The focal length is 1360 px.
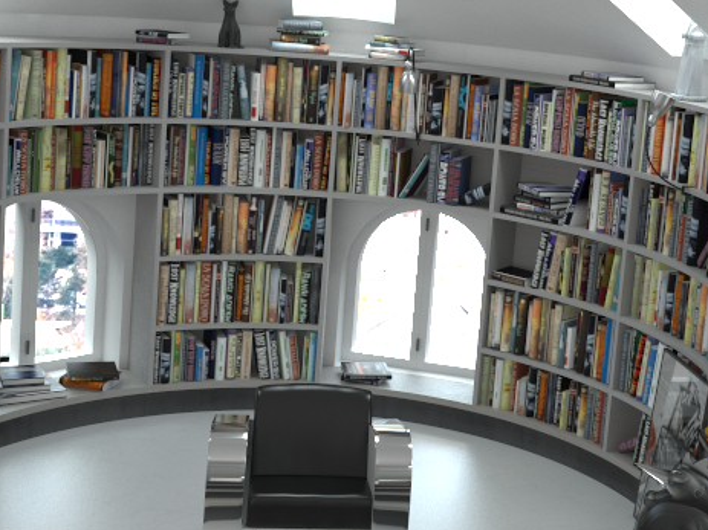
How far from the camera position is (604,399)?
23.3 ft

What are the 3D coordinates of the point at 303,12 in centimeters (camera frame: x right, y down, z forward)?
(-29, -143, 766)

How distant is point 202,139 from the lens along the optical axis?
7568 mm

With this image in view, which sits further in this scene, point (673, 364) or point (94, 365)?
point (94, 365)

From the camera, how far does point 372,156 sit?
25.2ft

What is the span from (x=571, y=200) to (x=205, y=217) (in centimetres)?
204

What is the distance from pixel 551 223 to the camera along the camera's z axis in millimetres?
7217

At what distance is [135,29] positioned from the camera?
24.8 feet

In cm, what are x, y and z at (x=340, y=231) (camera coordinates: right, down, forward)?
(-8, -20, 808)

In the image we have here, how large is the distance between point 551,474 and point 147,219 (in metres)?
2.60

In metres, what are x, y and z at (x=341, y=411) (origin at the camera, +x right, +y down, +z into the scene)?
(-0.05, 0.64, 6.07)

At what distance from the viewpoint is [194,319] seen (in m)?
7.77

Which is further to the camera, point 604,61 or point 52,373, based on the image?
point 52,373

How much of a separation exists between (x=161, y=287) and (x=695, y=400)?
306 centimetres

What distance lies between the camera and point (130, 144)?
7408mm

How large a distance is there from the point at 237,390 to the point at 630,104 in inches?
109

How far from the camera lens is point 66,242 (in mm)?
27158

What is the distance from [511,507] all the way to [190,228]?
235 centimetres

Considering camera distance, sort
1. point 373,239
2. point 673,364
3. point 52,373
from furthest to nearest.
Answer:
point 373,239
point 52,373
point 673,364

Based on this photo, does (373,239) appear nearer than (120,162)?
No

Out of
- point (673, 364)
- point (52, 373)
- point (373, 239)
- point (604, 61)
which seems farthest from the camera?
point (373, 239)

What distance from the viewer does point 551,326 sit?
7.34 metres

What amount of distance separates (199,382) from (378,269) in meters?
23.6
